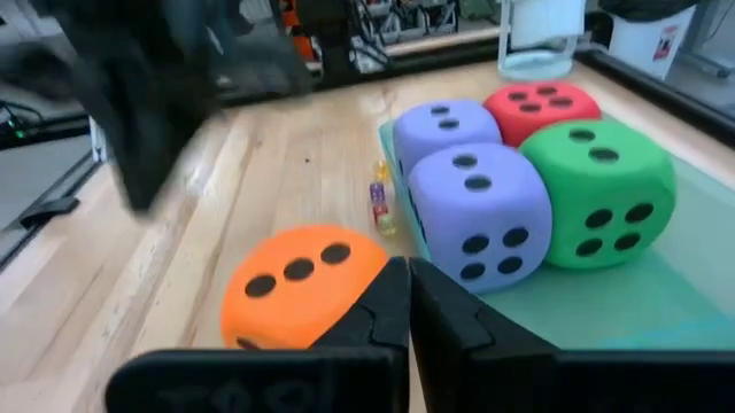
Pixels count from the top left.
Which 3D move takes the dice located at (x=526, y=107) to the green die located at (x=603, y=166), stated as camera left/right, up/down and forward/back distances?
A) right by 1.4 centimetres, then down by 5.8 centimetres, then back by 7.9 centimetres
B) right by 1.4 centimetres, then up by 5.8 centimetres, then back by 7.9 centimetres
A
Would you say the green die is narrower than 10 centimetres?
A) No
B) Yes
B
